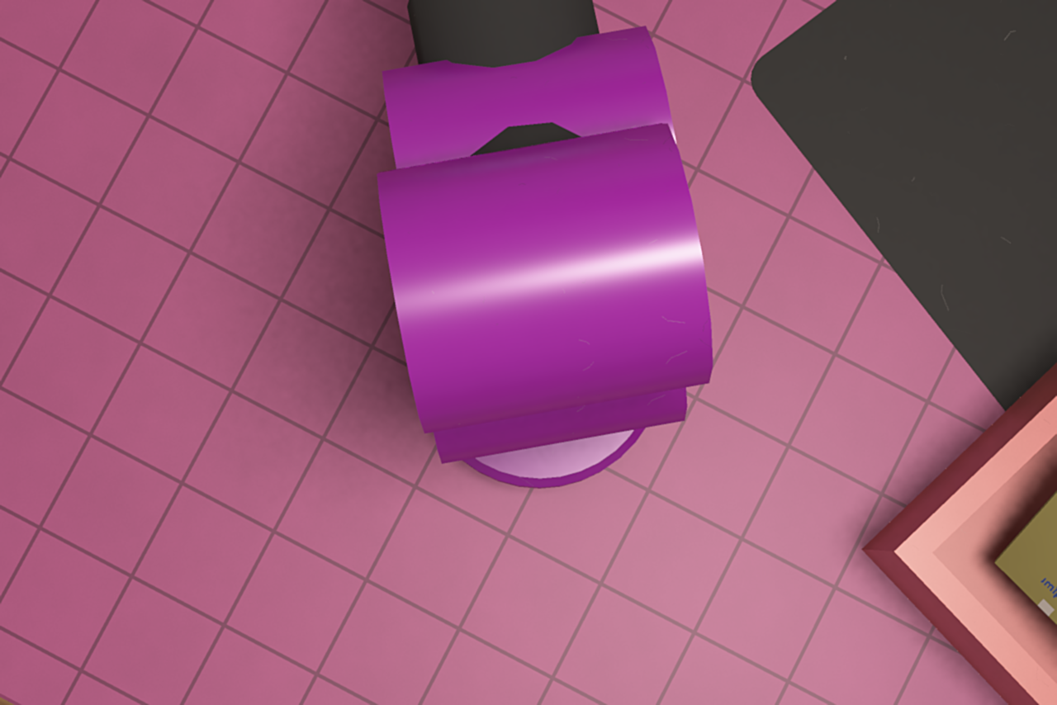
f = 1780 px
As the crow flies, the surface at 586,60 to the surface at 860,632 is 35 cm.
The surface at 1026,647 has a depth from the camera of 84 cm.
The distance from the camera to the surface at 470,685 is 84 cm.
